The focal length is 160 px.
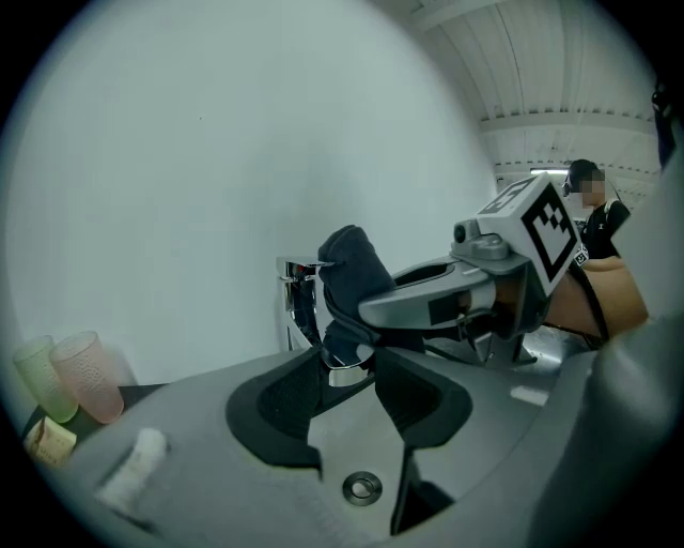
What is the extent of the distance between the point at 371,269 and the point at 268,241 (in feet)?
0.55

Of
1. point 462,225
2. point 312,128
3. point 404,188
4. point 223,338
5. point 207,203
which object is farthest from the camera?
point 404,188

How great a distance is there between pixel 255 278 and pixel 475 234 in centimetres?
26.6

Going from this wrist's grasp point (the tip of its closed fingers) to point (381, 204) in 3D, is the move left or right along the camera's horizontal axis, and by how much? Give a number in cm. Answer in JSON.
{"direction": "right", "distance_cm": 7.8}

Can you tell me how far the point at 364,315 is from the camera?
0.379 ft

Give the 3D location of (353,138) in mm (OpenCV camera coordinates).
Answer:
(21, -278, 280)

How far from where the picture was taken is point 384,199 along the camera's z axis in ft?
1.16

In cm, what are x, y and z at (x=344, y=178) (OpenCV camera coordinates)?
(0.3, -17.8, 28.3)

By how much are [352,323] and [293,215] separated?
0.19 m

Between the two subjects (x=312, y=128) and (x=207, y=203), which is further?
(x=312, y=128)

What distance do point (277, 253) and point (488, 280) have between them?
0.804 ft

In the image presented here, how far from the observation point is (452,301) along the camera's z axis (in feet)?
0.32

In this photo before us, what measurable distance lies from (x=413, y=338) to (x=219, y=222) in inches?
9.92

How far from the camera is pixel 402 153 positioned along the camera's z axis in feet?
1.25

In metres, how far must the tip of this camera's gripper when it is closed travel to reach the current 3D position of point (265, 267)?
0.17

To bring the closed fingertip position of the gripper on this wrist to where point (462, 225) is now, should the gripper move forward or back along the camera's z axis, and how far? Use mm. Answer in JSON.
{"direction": "forward", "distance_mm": 22}

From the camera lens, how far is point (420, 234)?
1.543 ft

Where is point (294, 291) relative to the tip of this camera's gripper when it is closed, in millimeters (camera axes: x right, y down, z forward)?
(-63, -31, 67)

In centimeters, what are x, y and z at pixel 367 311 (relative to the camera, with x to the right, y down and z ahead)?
(1.7, 2.9, 11.4)

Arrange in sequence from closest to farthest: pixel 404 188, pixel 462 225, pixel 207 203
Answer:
pixel 462 225, pixel 207 203, pixel 404 188

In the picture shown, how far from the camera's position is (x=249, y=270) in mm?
208

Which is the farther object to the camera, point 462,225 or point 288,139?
point 288,139

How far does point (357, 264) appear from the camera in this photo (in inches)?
4.79

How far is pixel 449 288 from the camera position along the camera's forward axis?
0.313 ft

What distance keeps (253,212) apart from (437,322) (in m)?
0.25

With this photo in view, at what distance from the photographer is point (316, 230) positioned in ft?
0.87

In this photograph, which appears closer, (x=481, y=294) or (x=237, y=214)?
(x=481, y=294)
